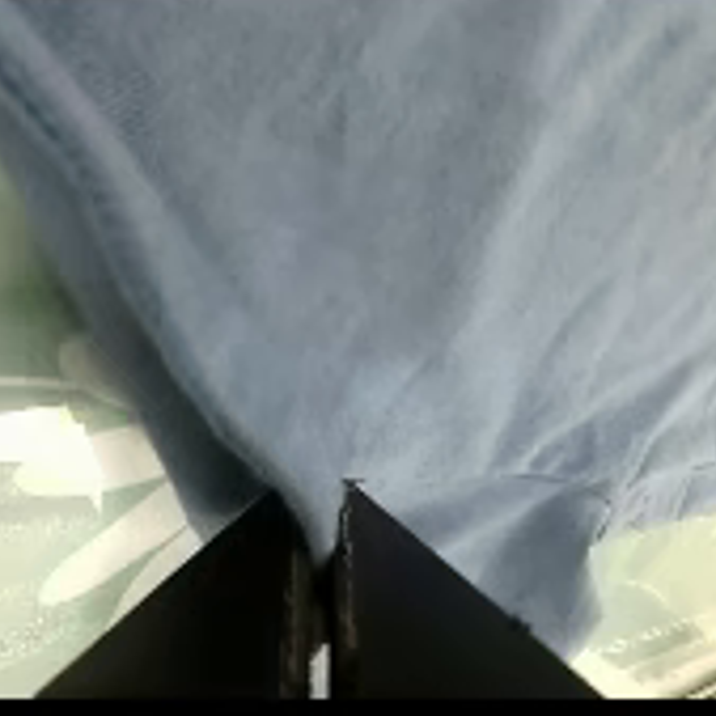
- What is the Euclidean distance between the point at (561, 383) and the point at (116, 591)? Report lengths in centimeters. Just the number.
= 13.4
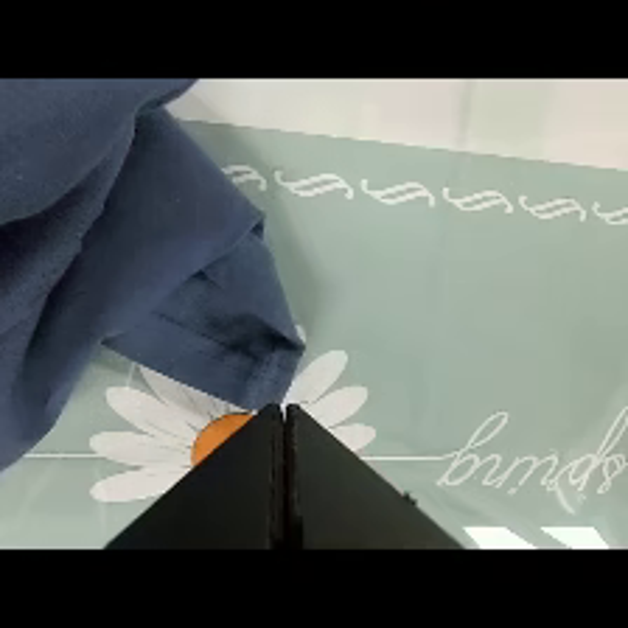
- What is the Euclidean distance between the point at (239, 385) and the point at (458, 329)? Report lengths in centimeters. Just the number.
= 9.8
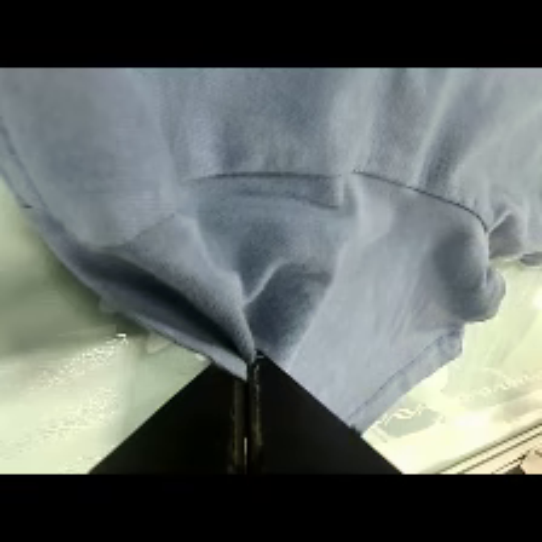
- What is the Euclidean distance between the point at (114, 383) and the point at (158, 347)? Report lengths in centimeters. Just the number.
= 1.6
